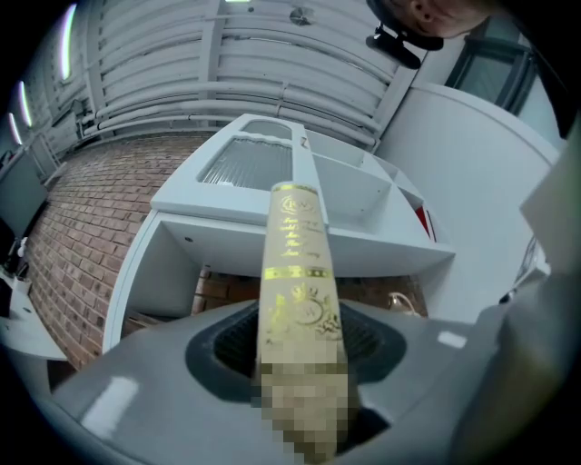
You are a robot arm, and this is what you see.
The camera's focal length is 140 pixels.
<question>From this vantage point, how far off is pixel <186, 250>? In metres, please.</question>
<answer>Around 0.240 m.</answer>
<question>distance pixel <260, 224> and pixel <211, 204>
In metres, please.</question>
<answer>Around 0.079 m.</answer>
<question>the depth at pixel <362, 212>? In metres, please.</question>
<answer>Around 0.650 m.</answer>
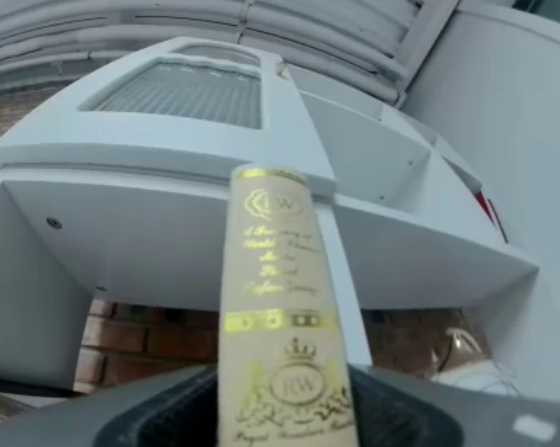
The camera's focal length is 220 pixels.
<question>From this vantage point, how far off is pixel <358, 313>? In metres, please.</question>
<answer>Around 0.122 m.</answer>
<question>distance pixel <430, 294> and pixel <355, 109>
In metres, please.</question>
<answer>Around 0.643 m.</answer>
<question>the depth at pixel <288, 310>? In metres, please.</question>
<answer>Around 0.072 m.</answer>
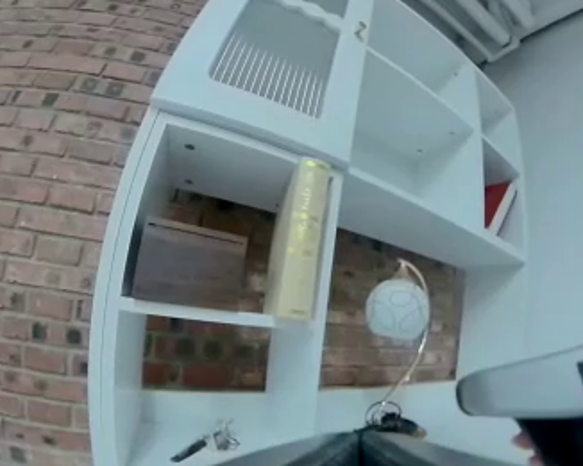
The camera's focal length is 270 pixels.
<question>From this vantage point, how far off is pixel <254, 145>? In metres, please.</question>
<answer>Around 0.406 m.</answer>
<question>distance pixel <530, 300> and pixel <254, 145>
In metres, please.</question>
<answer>Around 1.163 m.</answer>
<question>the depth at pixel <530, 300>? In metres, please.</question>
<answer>Around 0.814 m.</answer>
